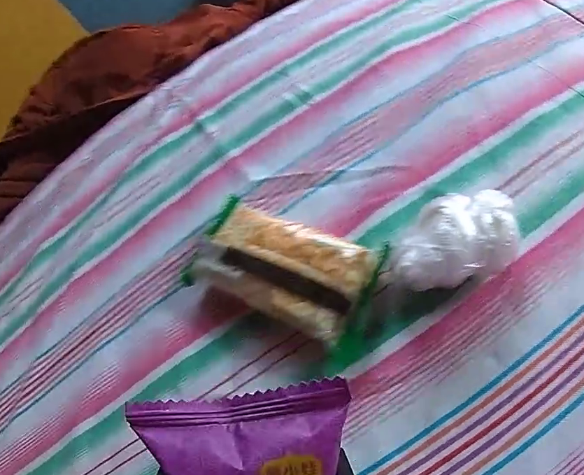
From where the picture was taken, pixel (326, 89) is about 31.2 cm away.
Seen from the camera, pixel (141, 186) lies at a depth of 32.6 cm.
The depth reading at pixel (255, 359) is 21.0 cm.
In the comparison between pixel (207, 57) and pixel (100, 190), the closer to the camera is pixel (100, 190).
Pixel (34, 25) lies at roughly 69.9 cm from the camera.
